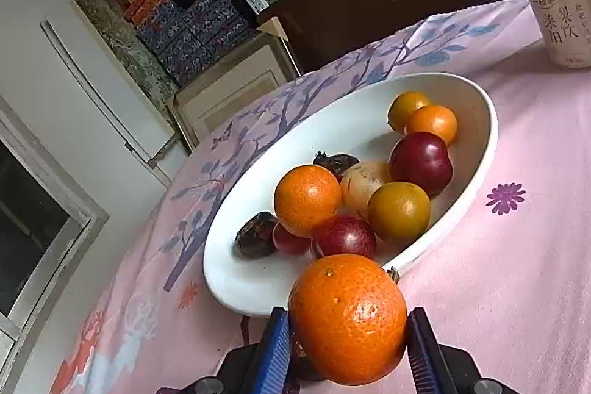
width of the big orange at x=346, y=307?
3.5 centimeters wide.
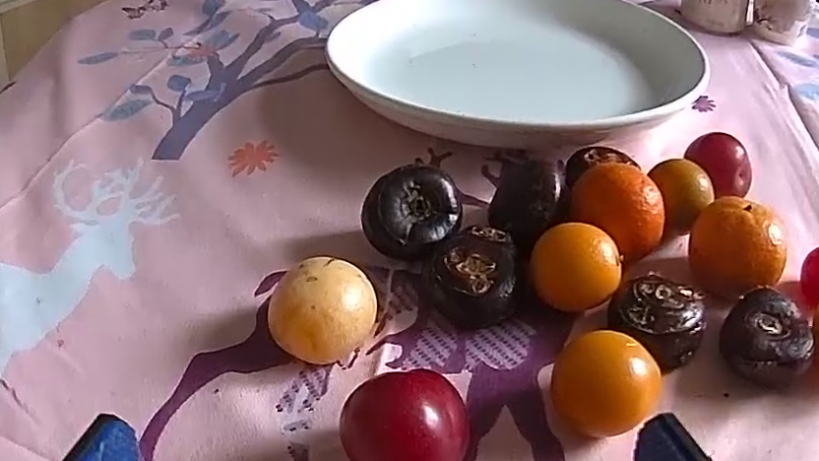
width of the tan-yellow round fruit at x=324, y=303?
4.2 centimeters wide.
